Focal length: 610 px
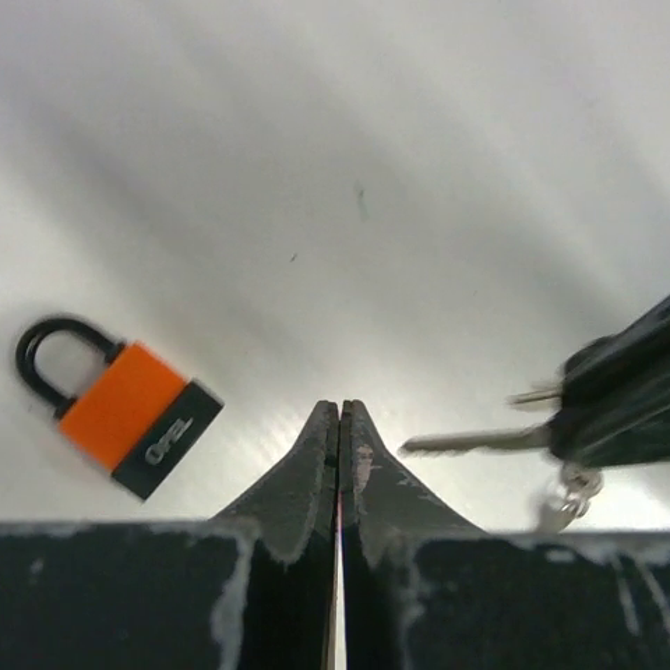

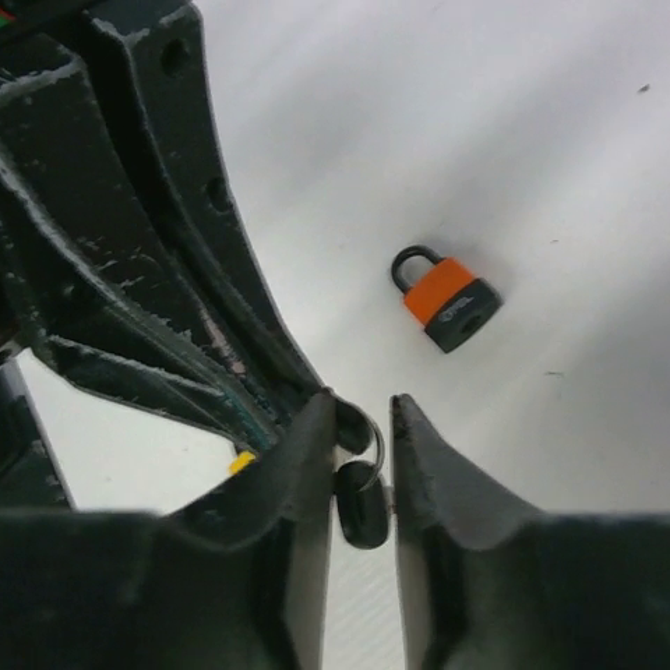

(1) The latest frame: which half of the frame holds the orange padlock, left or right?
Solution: right
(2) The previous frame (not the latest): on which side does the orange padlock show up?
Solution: left
